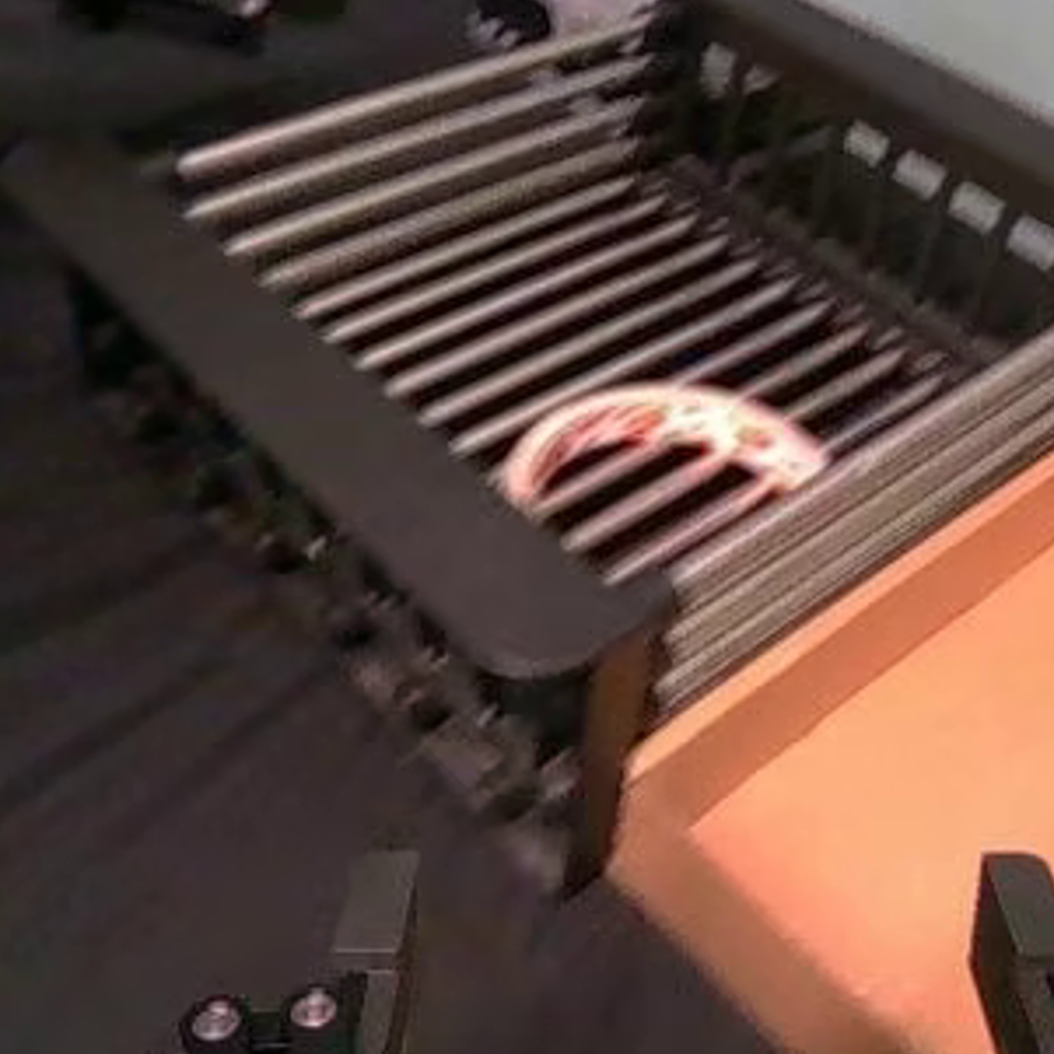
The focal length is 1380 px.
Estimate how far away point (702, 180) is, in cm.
50.0
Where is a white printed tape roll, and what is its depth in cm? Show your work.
Position in the image: (656, 411)
Opposite edges: (517, 448), (804, 432)
Size in pixels = √((804 - 517)² + (448 - 432)²) = 287 px
Real size ≈ 8.2 cm
Depth = focal length × real size / size in pixels = 1380 × 8.2 / 287 = 39.4 cm
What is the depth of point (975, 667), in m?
0.364
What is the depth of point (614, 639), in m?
0.246
